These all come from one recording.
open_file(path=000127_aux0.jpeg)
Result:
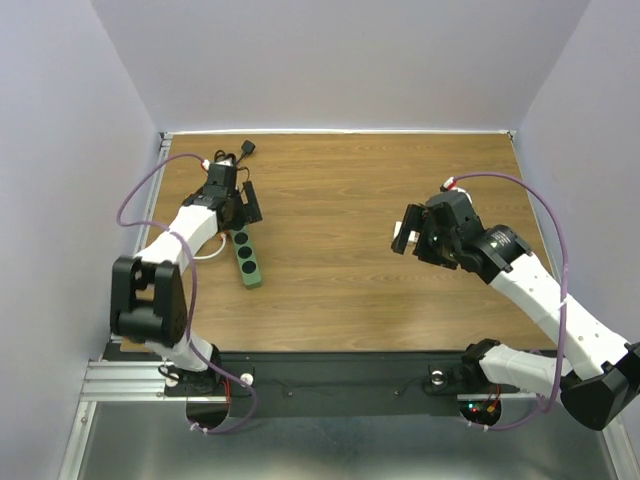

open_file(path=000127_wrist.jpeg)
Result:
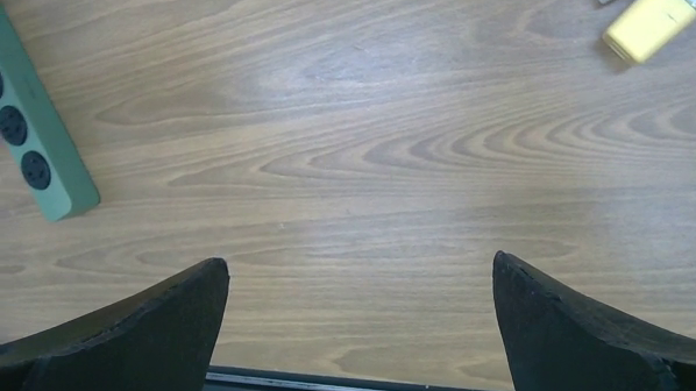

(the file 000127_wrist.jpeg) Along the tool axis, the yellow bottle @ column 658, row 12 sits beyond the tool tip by 5.3 inches.
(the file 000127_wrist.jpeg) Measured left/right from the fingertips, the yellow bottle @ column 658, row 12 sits 5.7 inches right.
